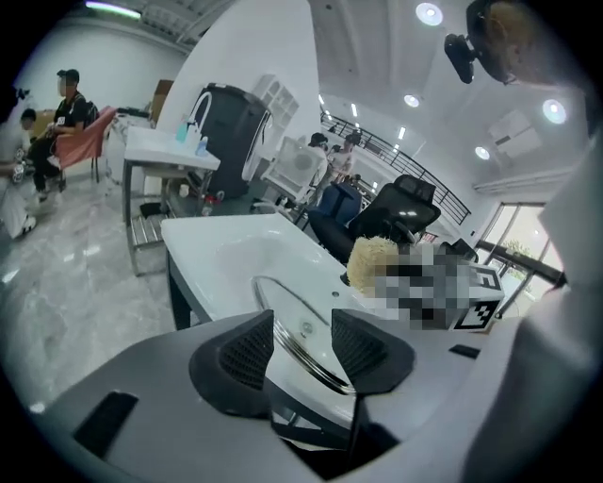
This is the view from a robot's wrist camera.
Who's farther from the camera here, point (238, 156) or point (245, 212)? point (245, 212)
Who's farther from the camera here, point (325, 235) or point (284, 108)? point (284, 108)
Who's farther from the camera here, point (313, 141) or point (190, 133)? point (313, 141)
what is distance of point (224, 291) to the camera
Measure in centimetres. 20.1cm
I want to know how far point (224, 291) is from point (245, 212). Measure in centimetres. 138.6cm
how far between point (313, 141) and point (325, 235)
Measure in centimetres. 128.6cm
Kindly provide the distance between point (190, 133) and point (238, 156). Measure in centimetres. 55.1cm
